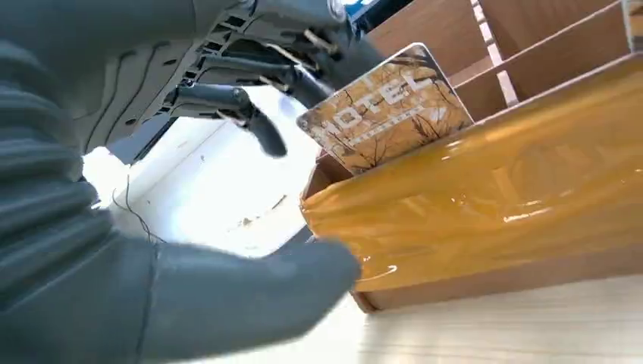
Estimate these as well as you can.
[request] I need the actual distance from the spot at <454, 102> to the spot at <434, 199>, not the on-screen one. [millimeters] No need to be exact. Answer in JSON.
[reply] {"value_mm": 38}
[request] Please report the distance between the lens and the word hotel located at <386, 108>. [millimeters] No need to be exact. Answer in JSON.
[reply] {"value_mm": 117}
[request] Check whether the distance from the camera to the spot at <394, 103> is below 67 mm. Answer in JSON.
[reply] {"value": false}
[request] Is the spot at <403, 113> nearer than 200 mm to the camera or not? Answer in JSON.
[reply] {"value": true}
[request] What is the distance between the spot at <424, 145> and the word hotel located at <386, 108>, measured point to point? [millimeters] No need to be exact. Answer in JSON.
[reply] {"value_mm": 23}
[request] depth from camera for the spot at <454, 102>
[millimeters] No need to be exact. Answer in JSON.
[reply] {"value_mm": 111}
